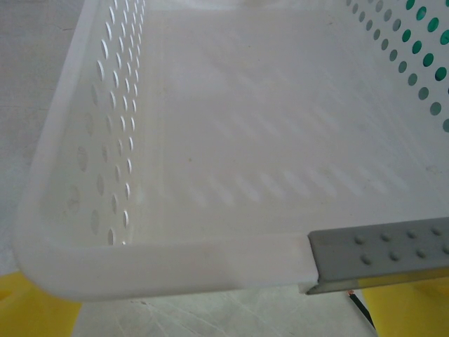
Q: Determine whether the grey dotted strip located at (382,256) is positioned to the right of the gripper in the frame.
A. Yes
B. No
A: A
